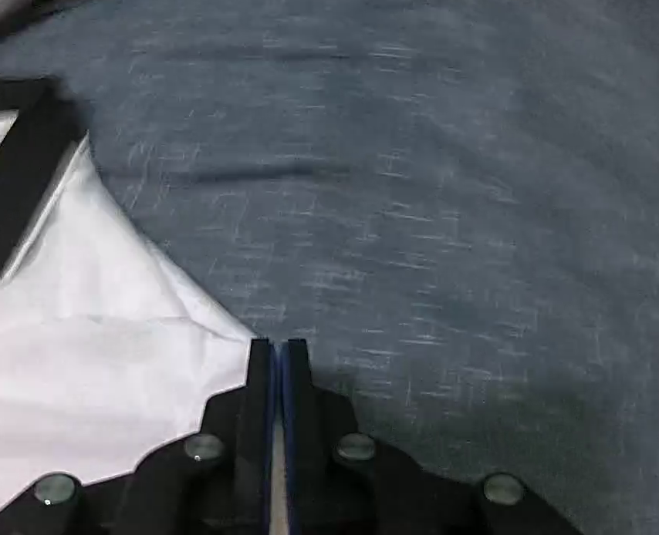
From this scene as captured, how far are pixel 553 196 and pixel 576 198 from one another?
0.013 metres

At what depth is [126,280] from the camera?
0.163m

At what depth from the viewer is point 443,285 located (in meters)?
0.176

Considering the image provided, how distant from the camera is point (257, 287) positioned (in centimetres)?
17.2

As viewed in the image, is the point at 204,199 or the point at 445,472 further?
the point at 204,199

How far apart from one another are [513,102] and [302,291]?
15.7cm

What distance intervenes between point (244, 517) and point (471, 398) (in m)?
0.106

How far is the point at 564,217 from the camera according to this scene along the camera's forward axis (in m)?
0.194

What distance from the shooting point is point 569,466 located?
142 millimetres

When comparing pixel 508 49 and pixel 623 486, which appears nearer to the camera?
pixel 623 486

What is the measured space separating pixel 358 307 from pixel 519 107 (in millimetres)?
147

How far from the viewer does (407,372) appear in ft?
0.520

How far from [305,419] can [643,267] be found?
6.95 inches

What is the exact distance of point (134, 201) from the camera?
187 mm

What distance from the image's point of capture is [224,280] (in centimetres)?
17.2

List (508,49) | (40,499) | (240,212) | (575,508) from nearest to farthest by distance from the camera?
(40,499) → (575,508) → (240,212) → (508,49)

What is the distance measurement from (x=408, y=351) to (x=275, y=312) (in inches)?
1.94

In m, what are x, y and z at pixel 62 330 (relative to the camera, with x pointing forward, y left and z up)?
(0.153, 0.097, -0.025)

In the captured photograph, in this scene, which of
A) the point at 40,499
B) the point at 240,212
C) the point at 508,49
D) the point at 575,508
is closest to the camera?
the point at 40,499

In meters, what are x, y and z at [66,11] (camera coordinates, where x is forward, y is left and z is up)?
(0.266, 0.187, 0.185)

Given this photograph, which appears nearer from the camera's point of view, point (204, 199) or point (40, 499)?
point (40, 499)

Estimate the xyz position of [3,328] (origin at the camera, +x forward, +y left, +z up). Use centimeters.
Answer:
(15.0, 12.4, -2.6)

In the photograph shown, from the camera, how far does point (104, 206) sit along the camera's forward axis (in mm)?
177
